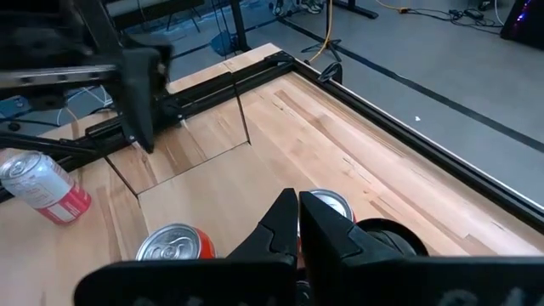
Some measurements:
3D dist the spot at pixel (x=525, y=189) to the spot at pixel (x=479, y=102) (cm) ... 72.5
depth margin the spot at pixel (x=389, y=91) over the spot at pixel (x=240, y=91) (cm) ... 137.3
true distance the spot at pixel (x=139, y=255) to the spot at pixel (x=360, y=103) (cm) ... 49.6
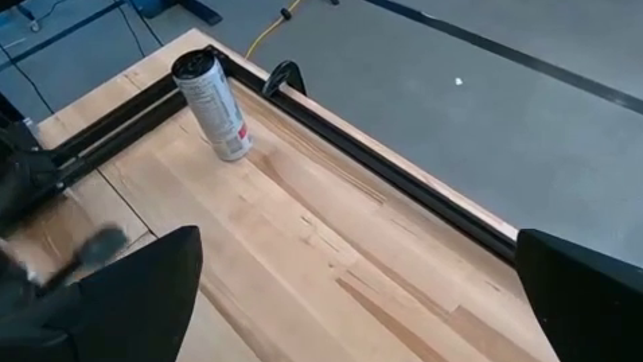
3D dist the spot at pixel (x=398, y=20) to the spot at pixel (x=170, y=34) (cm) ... 130.8
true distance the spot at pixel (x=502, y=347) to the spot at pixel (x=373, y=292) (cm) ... 13.9
